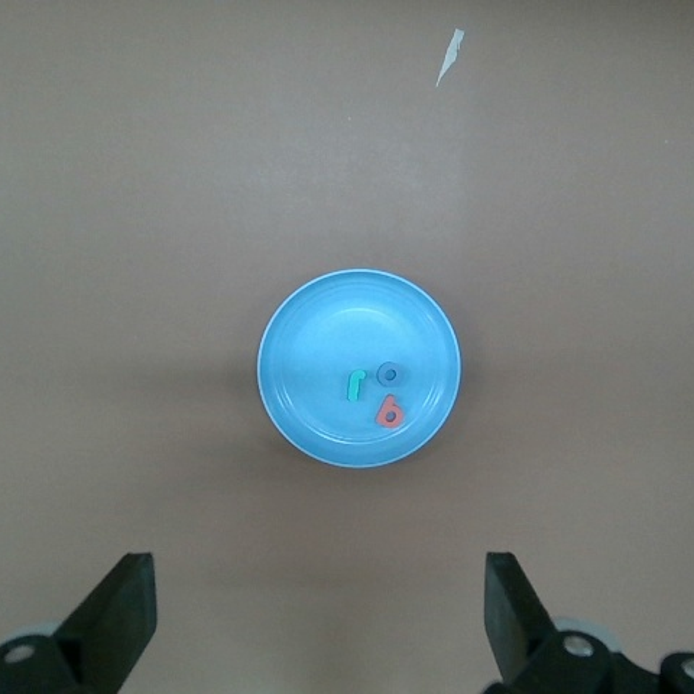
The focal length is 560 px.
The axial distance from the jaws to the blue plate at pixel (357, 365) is 404 mm.
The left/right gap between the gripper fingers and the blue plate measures 10 mm to the right.
